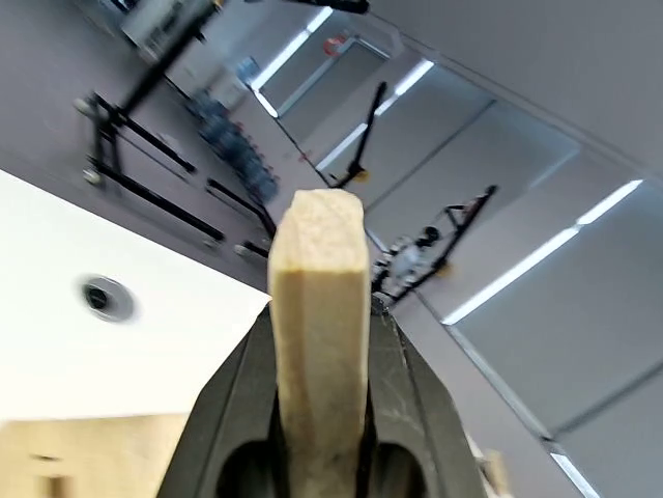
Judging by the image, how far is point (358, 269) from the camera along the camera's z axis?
0.050m

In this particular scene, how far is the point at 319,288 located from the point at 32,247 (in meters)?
0.363

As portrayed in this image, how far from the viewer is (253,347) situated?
0.071m

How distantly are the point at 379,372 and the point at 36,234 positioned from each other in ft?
1.246

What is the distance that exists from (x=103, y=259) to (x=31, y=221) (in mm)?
69

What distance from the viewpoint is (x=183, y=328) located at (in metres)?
0.377

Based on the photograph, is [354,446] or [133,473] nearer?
[354,446]

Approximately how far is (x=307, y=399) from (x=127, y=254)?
413 millimetres

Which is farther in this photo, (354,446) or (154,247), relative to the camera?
(154,247)

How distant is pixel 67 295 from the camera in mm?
286

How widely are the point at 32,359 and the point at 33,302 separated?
0.055 metres

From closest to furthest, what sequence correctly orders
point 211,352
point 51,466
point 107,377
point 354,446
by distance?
1. point 354,446
2. point 51,466
3. point 107,377
4. point 211,352

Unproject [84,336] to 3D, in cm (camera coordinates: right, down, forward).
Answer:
(-21.4, 5.6, 27.3)

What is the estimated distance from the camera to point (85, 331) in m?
0.277

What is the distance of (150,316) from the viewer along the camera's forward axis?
1.142ft

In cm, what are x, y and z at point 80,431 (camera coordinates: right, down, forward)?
(-16.0, 10.1, 19.9)

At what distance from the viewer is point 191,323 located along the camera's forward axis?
0.394m

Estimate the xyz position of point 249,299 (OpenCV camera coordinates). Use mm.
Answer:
(-145, 49, 555)

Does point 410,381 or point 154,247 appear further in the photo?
point 154,247

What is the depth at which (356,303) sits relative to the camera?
51mm

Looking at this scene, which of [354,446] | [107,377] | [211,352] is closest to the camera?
[354,446]

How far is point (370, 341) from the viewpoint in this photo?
0.070 meters

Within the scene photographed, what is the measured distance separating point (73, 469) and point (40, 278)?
177mm
